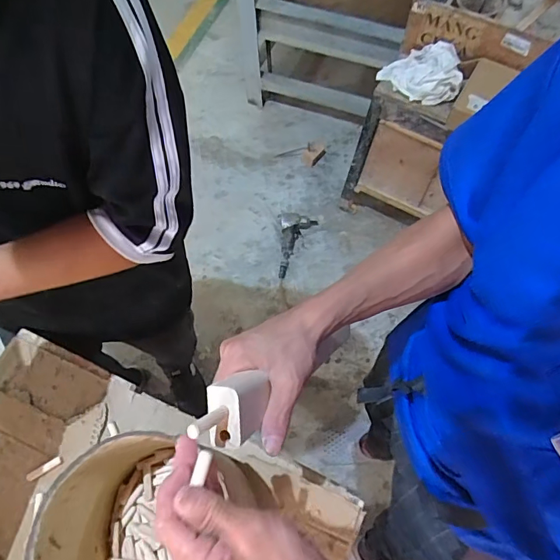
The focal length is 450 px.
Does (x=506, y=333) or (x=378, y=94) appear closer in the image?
(x=506, y=333)

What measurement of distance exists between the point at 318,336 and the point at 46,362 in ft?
1.633

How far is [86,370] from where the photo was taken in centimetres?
70.3

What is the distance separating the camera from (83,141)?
41.9 centimetres

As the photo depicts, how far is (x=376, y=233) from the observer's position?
167.2 centimetres

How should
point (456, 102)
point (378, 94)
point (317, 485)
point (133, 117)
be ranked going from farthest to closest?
1. point (378, 94)
2. point (456, 102)
3. point (317, 485)
4. point (133, 117)

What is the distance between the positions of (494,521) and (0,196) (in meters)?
0.575

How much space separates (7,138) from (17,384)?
439mm

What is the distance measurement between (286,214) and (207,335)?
53.0 centimetres

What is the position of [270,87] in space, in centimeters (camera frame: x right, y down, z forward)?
(-3.8, -75.9, 177.1)

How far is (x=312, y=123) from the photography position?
1.807 metres

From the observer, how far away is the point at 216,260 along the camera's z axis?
162.9cm

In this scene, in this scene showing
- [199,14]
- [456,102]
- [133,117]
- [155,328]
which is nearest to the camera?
[133,117]

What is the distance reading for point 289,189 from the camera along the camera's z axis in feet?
5.688

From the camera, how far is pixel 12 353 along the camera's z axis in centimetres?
71.4

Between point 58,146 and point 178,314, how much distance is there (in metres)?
0.411

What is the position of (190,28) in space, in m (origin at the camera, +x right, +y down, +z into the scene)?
(-0.412, -1.156, 2.070)

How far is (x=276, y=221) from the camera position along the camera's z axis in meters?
1.666

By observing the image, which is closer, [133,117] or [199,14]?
[133,117]

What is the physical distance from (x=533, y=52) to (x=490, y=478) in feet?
3.498

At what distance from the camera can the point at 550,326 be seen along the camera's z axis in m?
0.280

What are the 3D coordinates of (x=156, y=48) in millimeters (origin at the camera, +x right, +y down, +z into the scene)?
(-103, -193, 375)

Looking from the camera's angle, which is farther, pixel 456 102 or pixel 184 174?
pixel 456 102
